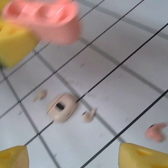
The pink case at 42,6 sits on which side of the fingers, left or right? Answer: Should be left.
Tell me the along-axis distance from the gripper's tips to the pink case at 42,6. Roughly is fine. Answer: The pink case at 42,6 is 0.08 metres ahead.
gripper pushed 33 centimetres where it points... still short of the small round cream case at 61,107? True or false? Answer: False.
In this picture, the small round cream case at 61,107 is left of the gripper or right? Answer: Easy: left.
